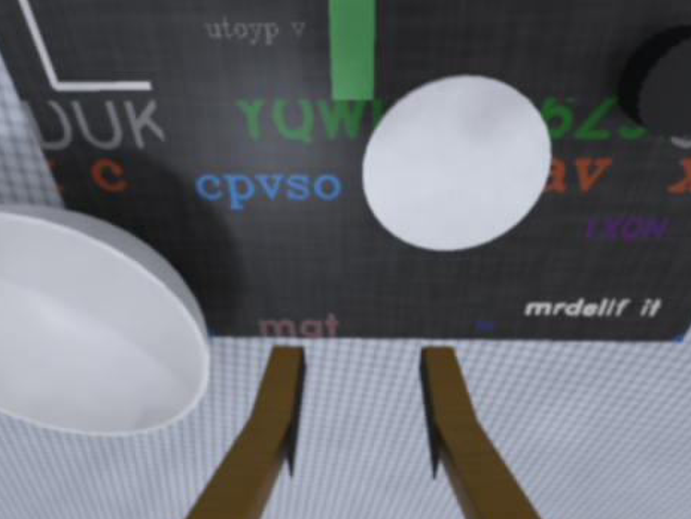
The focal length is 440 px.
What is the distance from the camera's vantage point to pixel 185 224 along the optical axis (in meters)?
0.237

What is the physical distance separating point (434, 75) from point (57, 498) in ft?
1.641

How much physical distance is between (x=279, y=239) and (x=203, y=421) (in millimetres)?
187

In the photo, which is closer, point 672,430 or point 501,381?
point 501,381

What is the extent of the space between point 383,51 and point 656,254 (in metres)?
0.184

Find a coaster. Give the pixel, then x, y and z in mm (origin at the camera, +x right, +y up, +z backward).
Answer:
(456,163), at (53, 46, -206)

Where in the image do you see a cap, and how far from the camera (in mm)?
[678, 81], 168 mm

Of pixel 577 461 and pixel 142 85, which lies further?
pixel 577 461

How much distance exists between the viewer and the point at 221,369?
30.8 centimetres

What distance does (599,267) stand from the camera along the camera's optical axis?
24.3cm

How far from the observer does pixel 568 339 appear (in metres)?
0.276

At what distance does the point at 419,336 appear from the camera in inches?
11.00

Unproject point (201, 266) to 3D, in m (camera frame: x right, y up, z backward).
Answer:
(-0.083, -0.004, -0.253)

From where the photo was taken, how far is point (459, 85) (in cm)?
18.6

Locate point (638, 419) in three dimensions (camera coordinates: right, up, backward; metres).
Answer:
(0.217, -0.119, -0.324)

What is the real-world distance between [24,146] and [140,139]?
0.061m

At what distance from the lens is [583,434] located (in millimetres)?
337

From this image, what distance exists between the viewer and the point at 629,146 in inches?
7.98

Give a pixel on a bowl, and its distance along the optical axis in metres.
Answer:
(79,324), 0.278 metres
